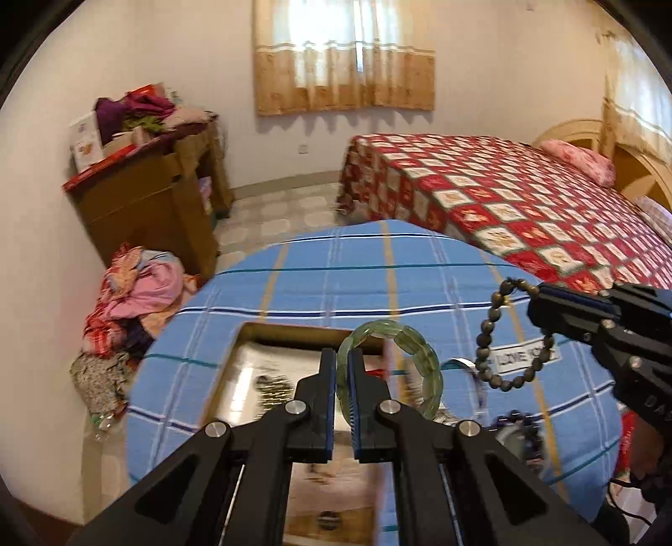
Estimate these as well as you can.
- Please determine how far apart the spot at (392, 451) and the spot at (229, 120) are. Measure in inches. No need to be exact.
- 86 in
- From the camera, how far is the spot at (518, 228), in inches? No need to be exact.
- 17 in
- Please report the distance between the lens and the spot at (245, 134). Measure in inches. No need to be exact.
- 66 in
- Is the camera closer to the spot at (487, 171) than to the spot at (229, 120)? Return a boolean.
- true
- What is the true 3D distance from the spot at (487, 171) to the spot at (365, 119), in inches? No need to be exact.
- 58 in
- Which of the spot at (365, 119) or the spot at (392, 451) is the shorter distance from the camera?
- the spot at (392, 451)
